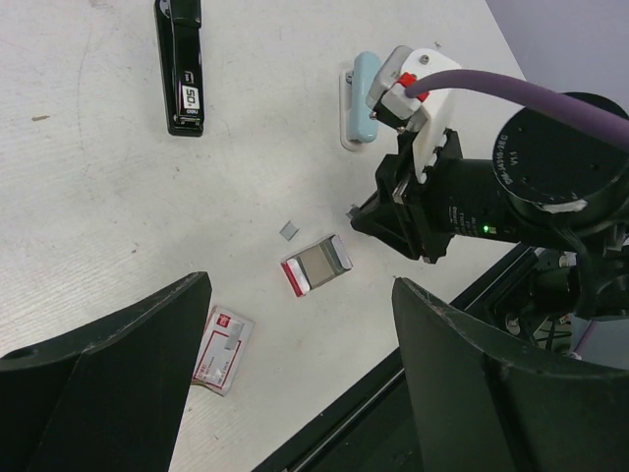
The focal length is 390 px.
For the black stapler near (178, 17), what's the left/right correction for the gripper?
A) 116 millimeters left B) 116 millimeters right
A)
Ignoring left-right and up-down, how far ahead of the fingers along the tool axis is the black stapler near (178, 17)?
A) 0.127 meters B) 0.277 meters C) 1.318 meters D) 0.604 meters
B)
